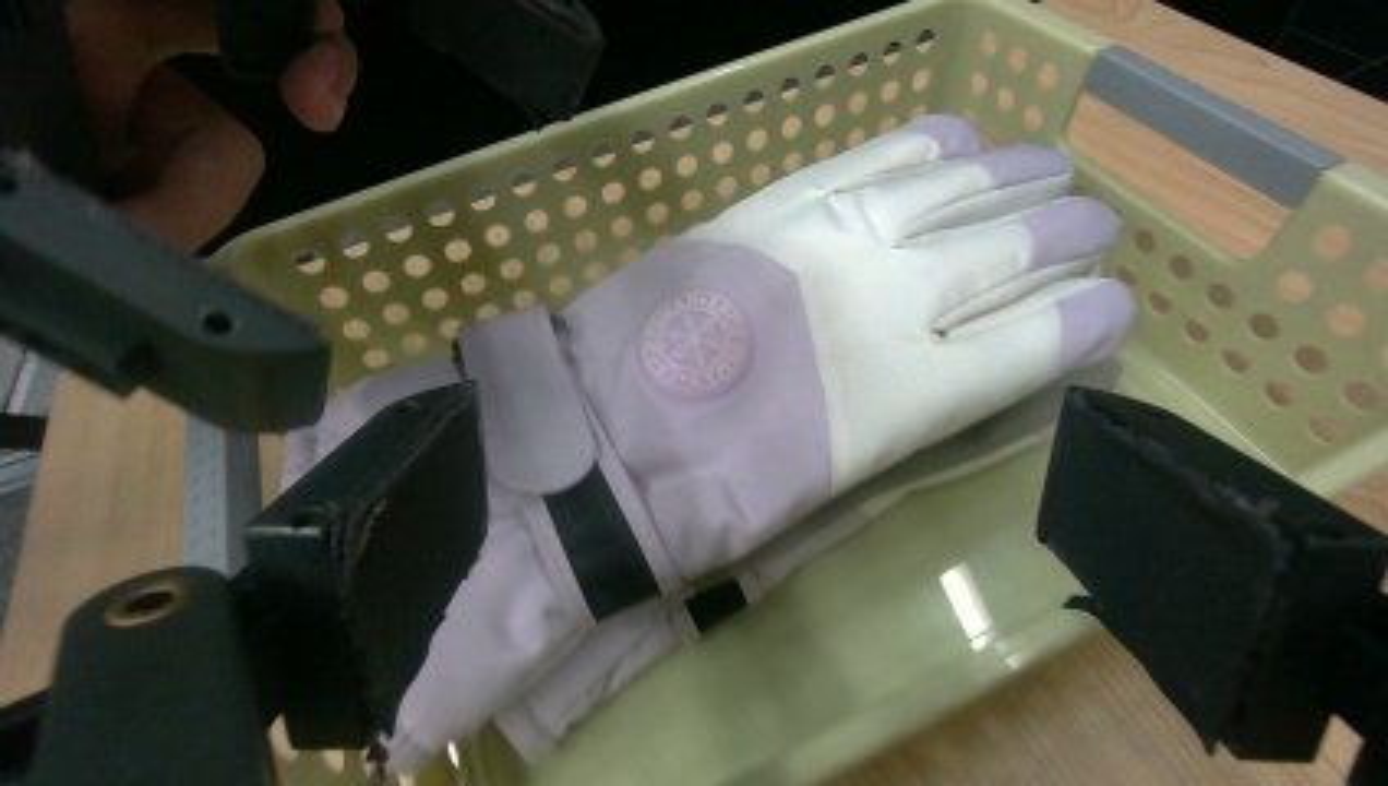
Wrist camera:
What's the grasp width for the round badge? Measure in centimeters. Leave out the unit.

2.8

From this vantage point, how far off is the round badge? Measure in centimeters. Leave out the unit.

18.4

